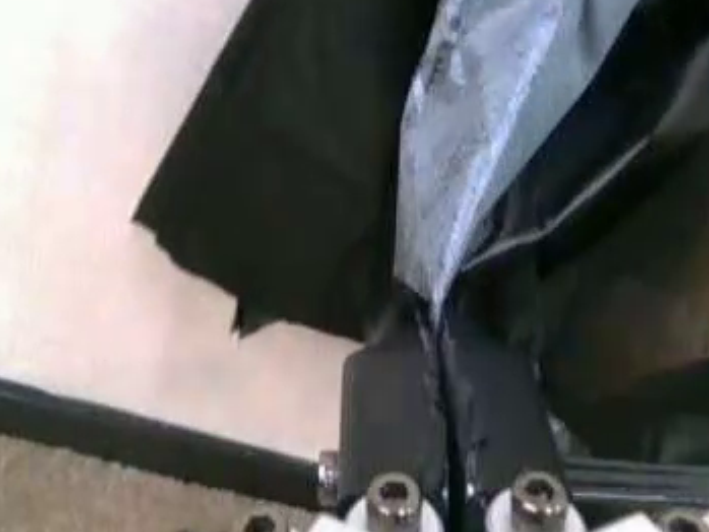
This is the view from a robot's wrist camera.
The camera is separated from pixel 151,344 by 0.515 m.
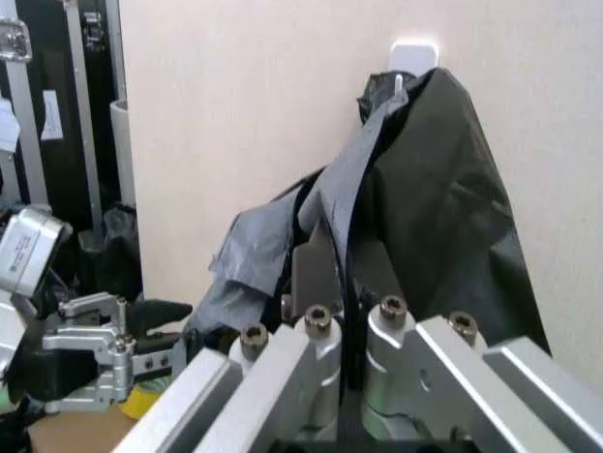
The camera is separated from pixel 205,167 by 0.567 m.
